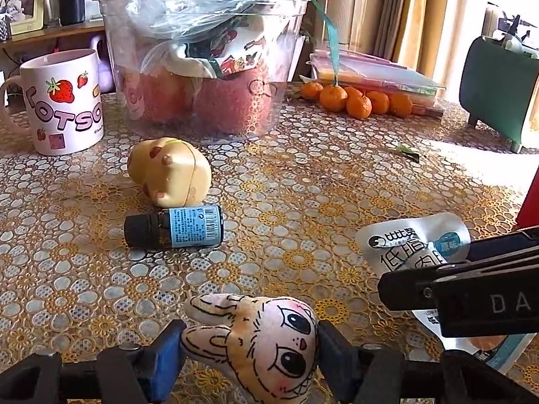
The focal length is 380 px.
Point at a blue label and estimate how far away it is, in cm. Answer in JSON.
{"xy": [174, 227], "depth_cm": 22.3}
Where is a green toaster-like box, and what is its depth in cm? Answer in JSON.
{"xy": [513, 98], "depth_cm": 39.7}
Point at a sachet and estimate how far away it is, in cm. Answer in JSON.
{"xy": [412, 239], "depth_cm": 19.5}
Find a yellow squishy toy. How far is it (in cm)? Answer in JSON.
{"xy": [168, 176], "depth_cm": 23.7}
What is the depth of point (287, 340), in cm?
12.7
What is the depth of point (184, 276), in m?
0.219
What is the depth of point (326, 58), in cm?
54.5
